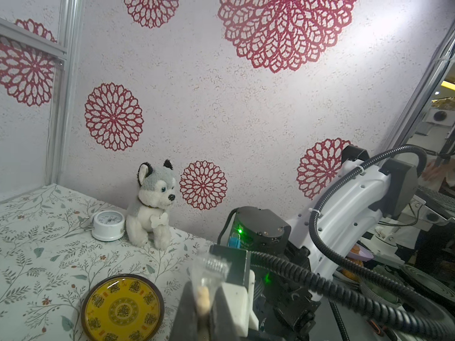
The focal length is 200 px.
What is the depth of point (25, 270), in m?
0.411
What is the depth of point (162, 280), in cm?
49.7
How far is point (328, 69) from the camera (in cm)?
58.7
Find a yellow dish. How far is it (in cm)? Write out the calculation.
Location: (122, 309)
Endpoints: (81, 312), (164, 312)
Apparent size = 164 - 81 = 83 px
Actual size: about 15.1 cm
Depth = focal length * actual size / apparent size = 200 * 15.1 / 83 = 36.4 cm
